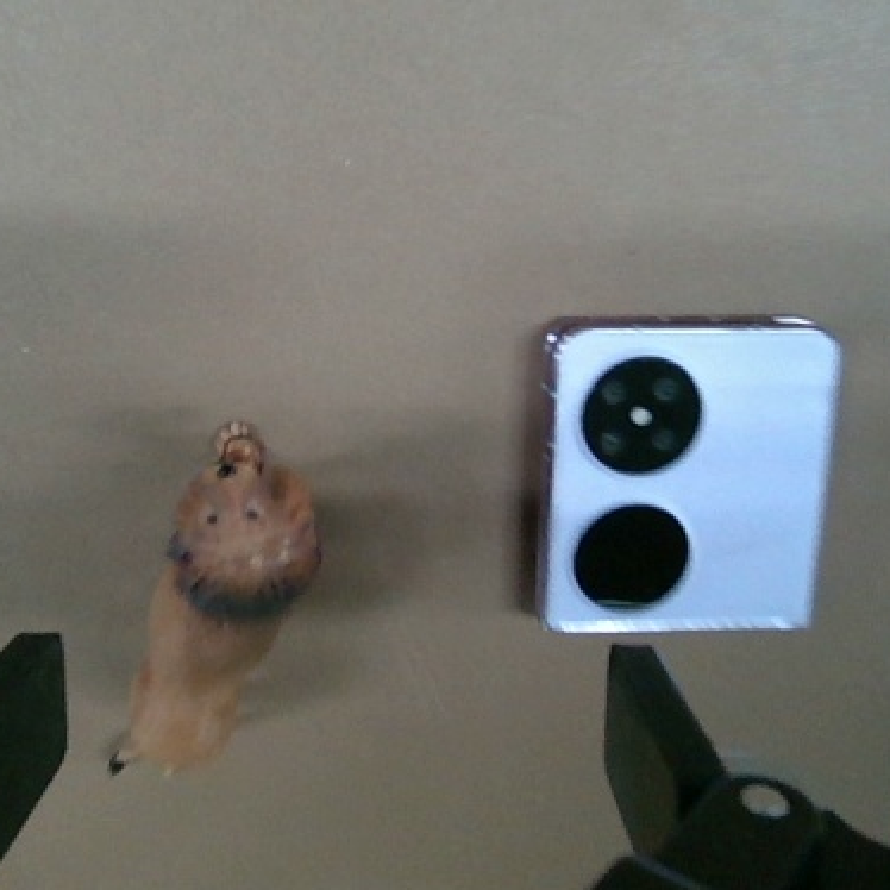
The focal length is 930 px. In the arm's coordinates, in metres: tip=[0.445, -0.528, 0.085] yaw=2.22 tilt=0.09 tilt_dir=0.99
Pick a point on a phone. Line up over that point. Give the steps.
Phone: at (686, 474)
Where the gripper would land: (347, 518)
Error right in the picture ≈ 0.088 m
Error up in the picture ≈ 0.016 m
Picture right, in the arm's axes = (cos(yaw), sin(yaw)) = (cos(2.22), sin(2.22)) = (-0.605, 0.797)
Picture up, in the arm's axes = (-sin(yaw), cos(yaw)) = (-0.797, -0.605)
Move = error right × picture right + error up × picture up = 0.088 × (-0.605, 0.797) + 0.016 × (-0.797, -0.605) = (-0.066, 0.060) m
Target = tip + move = (0.445, -0.528) + (-0.066, 0.060) = (0.379, -0.468) m
Length of the move = √((-0.066)² + 0.060²) = 0.089 m
Lined up to begin with (within 0.02 m)? 0.089 ≥ 0.02, so no
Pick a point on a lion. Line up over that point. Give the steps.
Lion: at (220, 600)
Where the gripper would land: (347, 518)
Error right in the picture ≈ -0.023 m
Error up in the picture ≈ 0.010 m (measured in the arm's xy plane; from this camera angle, the point appears below the landing spot)
Picture right, in the arm's axes = (cos(yaw), sin(yaw)) = (cos(2.22), sin(2.22)) = (-0.605, 0.797)
Picture up, in the arm's axes = (-sin(yaw), cos(yaw)) = (-0.797, -0.605)
Move = error right × picture right + error up × picture up = -0.023 × (-0.605, 0.797) + 0.010 × (-0.797, -0.605) = (0.006, -0.024) m
Target = tip + move = (0.445, -0.528) + (0.006, -0.024) = (0.451, -0.552) m
Length of the move = √(0.006² + (-0.024)²) = 0.025 m
Lined up to begin with (within 0.02 m)? 0.025 ≥ 0.02, so no
